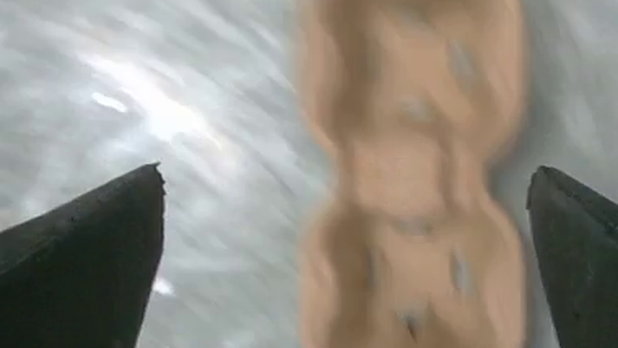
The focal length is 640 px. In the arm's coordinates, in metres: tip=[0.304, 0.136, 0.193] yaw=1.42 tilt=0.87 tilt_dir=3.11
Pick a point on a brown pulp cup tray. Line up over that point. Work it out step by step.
Brown pulp cup tray: pixel (407, 173)
Going straight down, the gripper lands at: (406, 138)
Error right in the image ≈ 0.000 m
Error up in the image ≈ -0.016 m
Image right, in the arm's axes = (cos(yaw), sin(yaw)) = (cos(1.42), sin(1.42)) = (0.150, 0.989)
Image up, in the arm's axes = (-sin(yaw), cos(yaw)) = (-0.989, 0.150)
Move = error right × image right + error up × image up = 0.000 × (0.150, 0.989) + (-0.016) × (-0.989, 0.150) = (0.016, -0.002) m
Target = tip + move = (0.304, 0.136) + (0.016, -0.002) = (0.320, 0.134) m
Length of the move = √(0.016² + (-0.002)²) = 0.016 m
Lined up before the move (within 0.02 m)? 0.016 < 0.02, so yes
